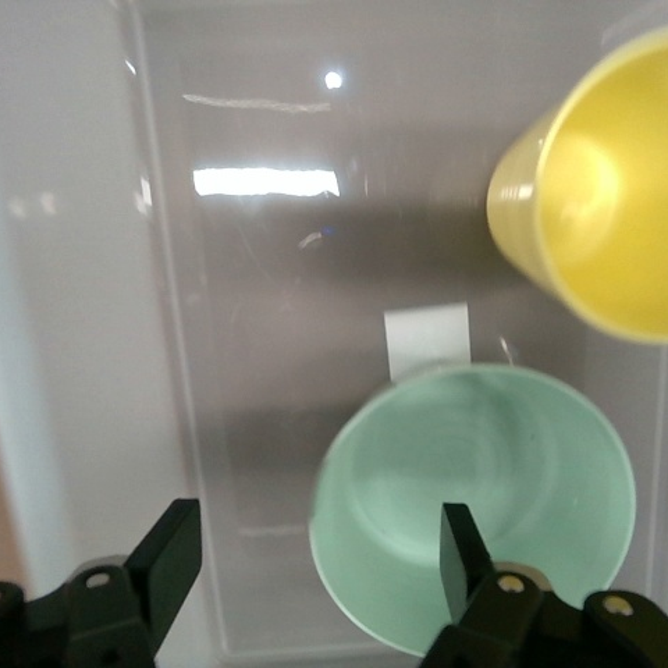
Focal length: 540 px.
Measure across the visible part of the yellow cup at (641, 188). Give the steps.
True size ≈ 7.6 cm
Edges: (641, 38), (641, 341)
Size in the image = 341 - 38 = 303 px
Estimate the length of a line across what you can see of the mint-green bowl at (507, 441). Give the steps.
True size ≈ 12.0 cm
Edges: (312, 549), (626, 451)
Size in the image = √((626 - 312)² + (549 - 451)²) = 329 px
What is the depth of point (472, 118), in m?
0.211
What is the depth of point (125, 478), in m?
0.238
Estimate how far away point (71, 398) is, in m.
0.229
